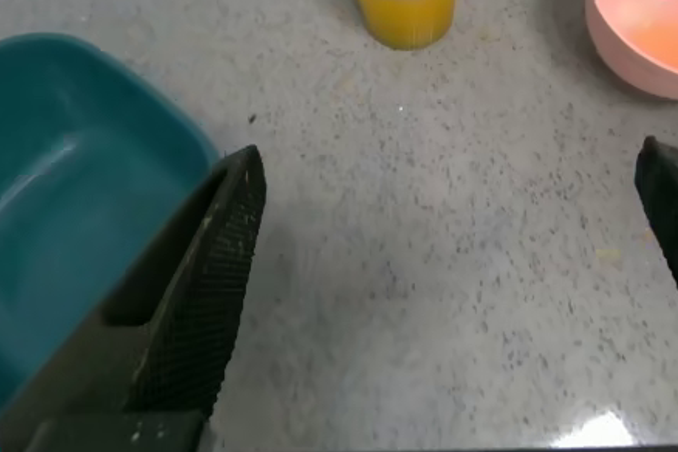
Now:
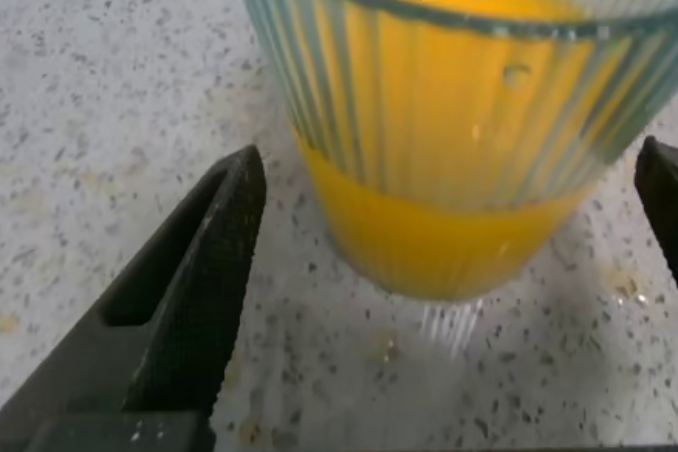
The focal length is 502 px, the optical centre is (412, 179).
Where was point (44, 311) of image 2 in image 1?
[272, 70]
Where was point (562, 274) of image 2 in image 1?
[461, 37]
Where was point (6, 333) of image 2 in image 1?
[262, 78]
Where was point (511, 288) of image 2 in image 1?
[439, 42]
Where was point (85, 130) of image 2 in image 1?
[261, 6]
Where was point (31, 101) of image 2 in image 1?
out of view
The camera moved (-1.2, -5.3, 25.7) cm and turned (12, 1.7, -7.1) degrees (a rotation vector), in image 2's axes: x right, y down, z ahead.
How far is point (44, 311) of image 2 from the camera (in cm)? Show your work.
Same point in image 1: (272, 70)
Lens distortion: small
With the camera's turn undone = (272, 70) rotated by (-12, -1.7, 7.1) degrees = (268, 159)
Parallax in x = 268 - 44 = 224 px
Pixels from centre = 268 - 412 = -144 px
Depth = (focal length × move right - pixels from centre × move ahead) / parallax = (502 × (-1.2) - (-144) × 25.7) / 224 = (-602.4 - (-3700.8)) / 224 = 3098.4 / 224 = 13.8 cm
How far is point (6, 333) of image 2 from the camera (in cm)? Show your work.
Same point in image 1: (262, 78)
Lens distortion: small
With the camera's turn undone = (262, 78) rotated by (-12, -1.7, 7.1) degrees = (256, 165)
Parallax in x = 256 - 6 = 250 px
Pixels from centre = 256 - 412 = -156 px
Depth = (focal length × move right - pixels from centre × move ahead) / parallax = (502 × (-1.2) - (-156) × 25.7) / 250 = (-602.4 - (-4009.2)) / 250 = 3406.8 / 250 = 13.6 cm
